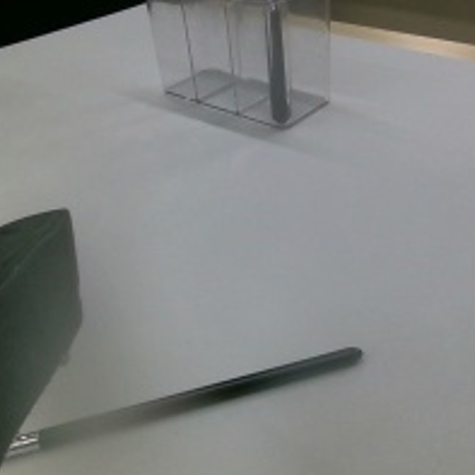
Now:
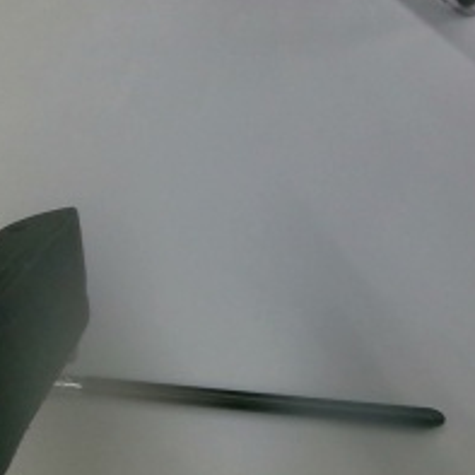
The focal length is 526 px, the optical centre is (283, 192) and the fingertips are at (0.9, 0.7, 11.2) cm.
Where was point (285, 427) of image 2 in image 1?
[249, 404]
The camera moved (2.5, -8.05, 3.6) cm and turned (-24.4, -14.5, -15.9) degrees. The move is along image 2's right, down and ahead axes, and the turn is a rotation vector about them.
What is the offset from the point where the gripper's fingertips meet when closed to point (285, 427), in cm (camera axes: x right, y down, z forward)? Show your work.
Match in image 1: (249, 404)
Lens distortion: small
Corrected for the turn = (249, 404) rotated by (24.4, 14.5, 15.9) degrees = (358, 174)
Shift in y = 174 − 427 = -253 px
Pixels from centre = 174 − 192 = -18 px
Depth = (focal length × move down − pixels from centre × move ahead) ÷ shift = (526 × (-8.05) − (-18) × 3.6) ÷ (-253) = (-4234.3 − (-64.8)) ÷ (-253) = -4169.5 ÷ (-253) = 16.5 cm
Right of the camera = (x − centre x) × depth ÷ focal length = (285 − 283) × 16.5 ÷ 526 = 0.1 cm
Down from the camera = (y − centre y) × depth ÷ focal length = (427 − 192) × 16.5 ÷ 526 = 7.4 cm
Offset = (right, down, depth) − fingertips = (0.1, 7.4, 16.5) − (0.9, 0.7, 11.2) = (-0.8, 6.7, 5.3) cm
Would closing now pinch that exact spot? no
